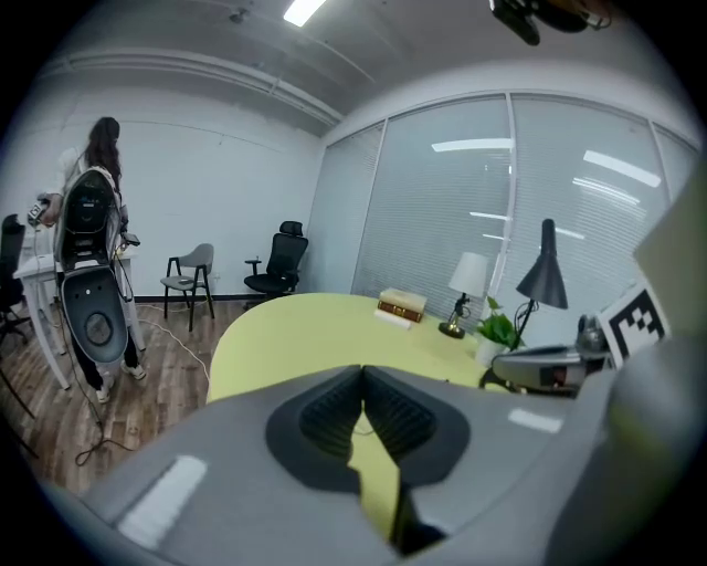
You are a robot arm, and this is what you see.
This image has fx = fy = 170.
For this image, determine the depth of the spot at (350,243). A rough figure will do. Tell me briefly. 5 feet or so.
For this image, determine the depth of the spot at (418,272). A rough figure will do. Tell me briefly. 4 feet or so.
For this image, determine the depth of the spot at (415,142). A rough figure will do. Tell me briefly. 4 feet or so.
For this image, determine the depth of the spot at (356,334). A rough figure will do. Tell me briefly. 2 feet or so.
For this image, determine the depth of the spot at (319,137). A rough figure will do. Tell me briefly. 7 feet or so.
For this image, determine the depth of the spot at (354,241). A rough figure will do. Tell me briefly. 5 feet or so.
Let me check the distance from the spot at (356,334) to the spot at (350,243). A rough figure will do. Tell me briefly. 4 feet
